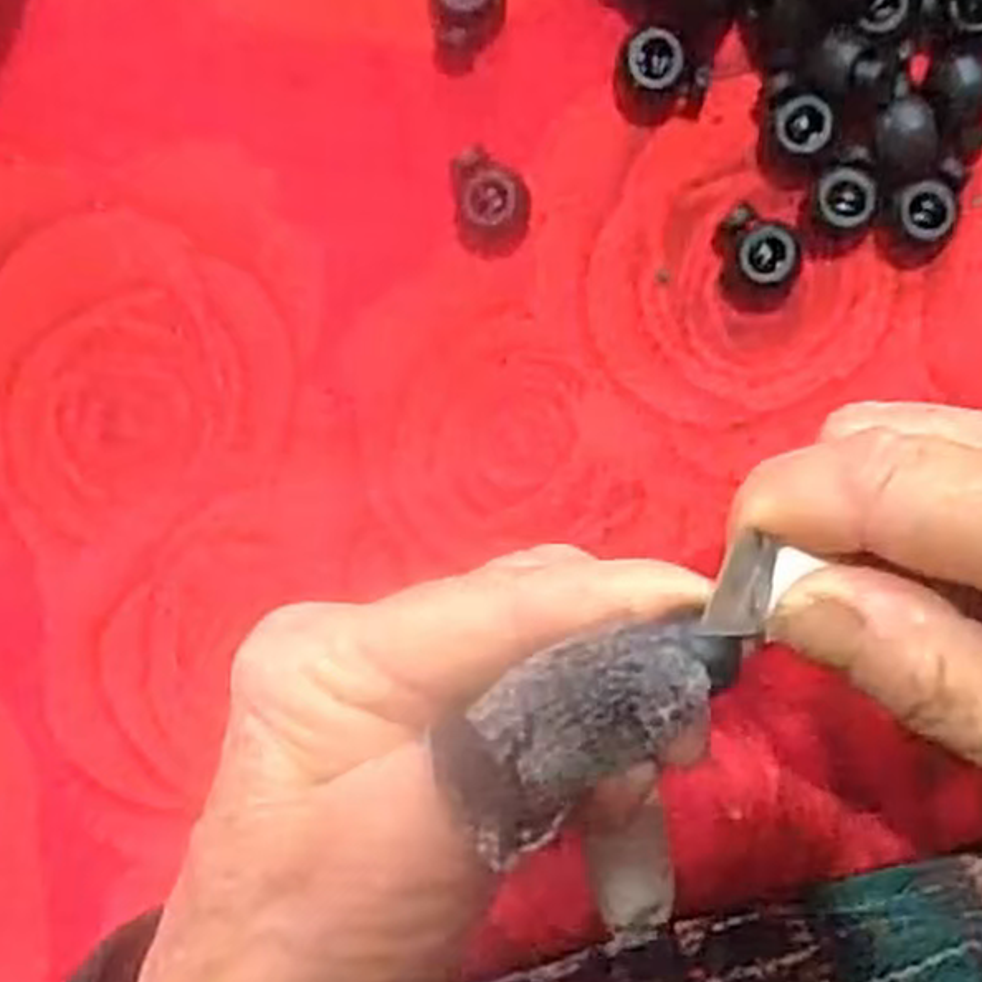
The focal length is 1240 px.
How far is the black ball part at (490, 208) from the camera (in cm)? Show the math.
Edge pixels: (484, 151), (484, 254)
Actual size ≈ 2.2 cm
Apparent size = 254 − 151 = 103 px
Distance = focal length × actual size ÷ apparent size = 1240 × 2.2 ÷ 103 = 26.5 cm
